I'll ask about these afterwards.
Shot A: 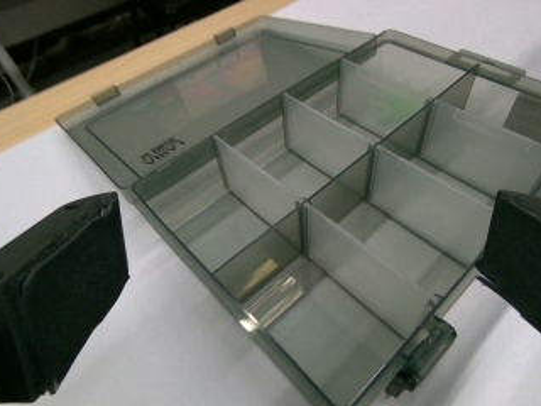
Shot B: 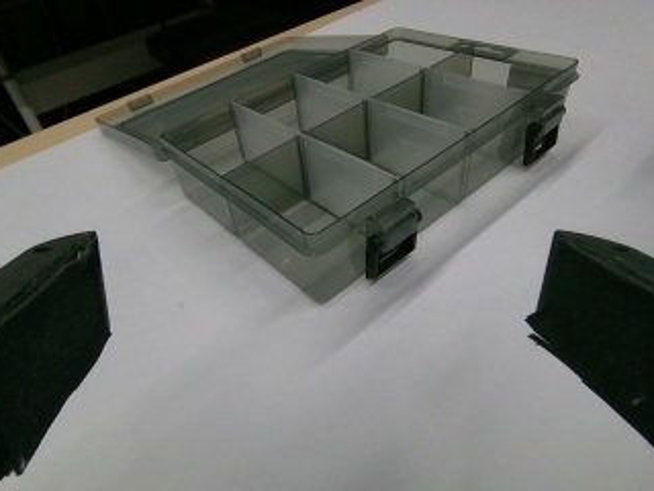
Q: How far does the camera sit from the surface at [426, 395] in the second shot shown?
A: The distance from the camera to the surface at [426, 395] in the second shot shown comes out to 15.9 cm.
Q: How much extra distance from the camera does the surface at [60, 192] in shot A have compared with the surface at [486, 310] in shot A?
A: Measured from the camera, the surface at [60, 192] in shot A sits behind the surface at [486, 310] in shot A by 7.3 cm.
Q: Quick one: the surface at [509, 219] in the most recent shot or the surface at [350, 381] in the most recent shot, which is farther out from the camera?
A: From the camera's viewpoint, the farther of the surface at [350, 381] in the most recent shot and the surface at [509, 219] in the most recent shot is the surface at [509, 219] in the most recent shot.
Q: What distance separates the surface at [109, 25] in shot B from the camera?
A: The photo places the surface at [109, 25] in shot B at a depth of 162.4 cm.
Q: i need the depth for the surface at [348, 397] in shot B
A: Along the camera's viewing axis, the surface at [348, 397] in shot B is 16.0 cm out.
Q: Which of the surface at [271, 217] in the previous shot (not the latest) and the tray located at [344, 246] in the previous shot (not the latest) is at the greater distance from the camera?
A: From the camera's viewpoint, the farther of the surface at [271, 217] in the previous shot (not the latest) and the tray located at [344, 246] in the previous shot (not the latest) is the surface at [271, 217] in the previous shot (not the latest).
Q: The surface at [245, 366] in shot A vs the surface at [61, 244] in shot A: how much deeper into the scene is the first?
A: Taking the surface at [61, 244] in shot A as the reference, the surface at [245, 366] in shot A is farther away by 8.6 cm.
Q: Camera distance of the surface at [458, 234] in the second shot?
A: Measured from the camera, the surface at [458, 234] in the second shot is 21.9 cm away.
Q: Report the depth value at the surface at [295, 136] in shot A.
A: The camera sees the surface at [295, 136] in shot A at a depth of 21.9 cm.
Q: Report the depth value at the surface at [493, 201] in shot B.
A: The distance between the lens and the surface at [493, 201] in shot B is 23.5 cm.
